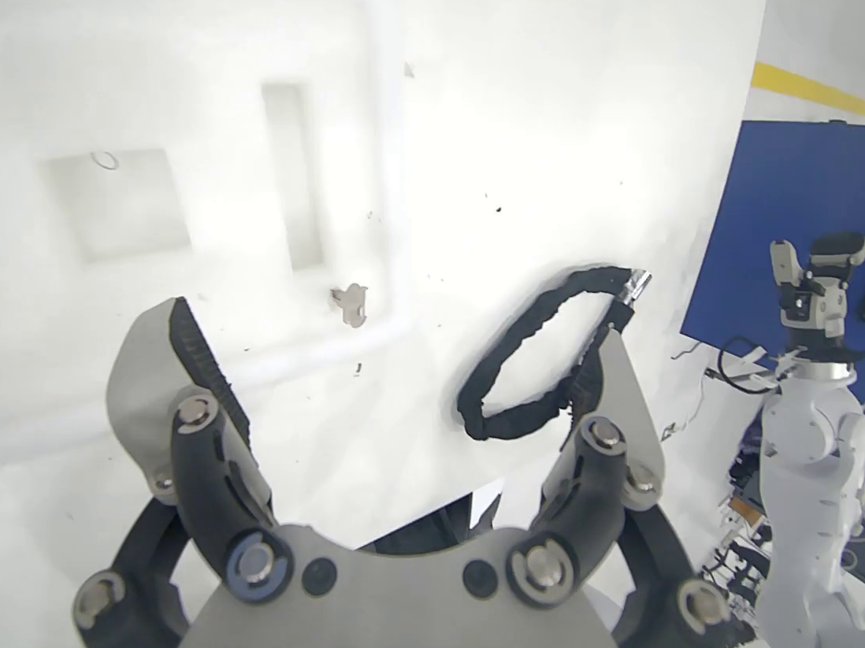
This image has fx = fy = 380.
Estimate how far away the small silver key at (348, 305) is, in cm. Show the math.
Actual size ≈ 3.1 cm
Edges: (348, 285), (348, 326)
Size in the image = 326 − 285 = 41 px
Depth = focal length × actual size / size in the image = 380 × 3.1 / 41 = 28.7 cm
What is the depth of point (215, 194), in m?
0.200
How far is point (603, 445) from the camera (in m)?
0.081
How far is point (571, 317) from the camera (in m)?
0.407
